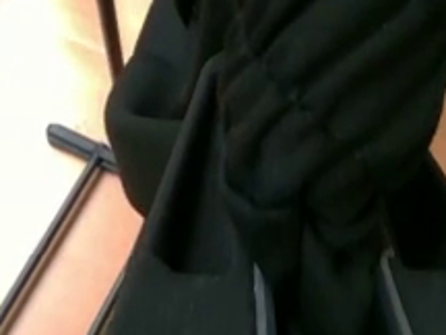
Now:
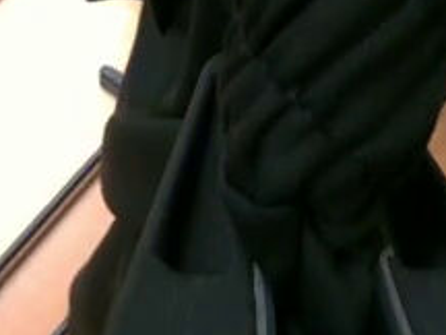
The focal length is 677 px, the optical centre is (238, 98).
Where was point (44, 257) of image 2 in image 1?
[23, 332]
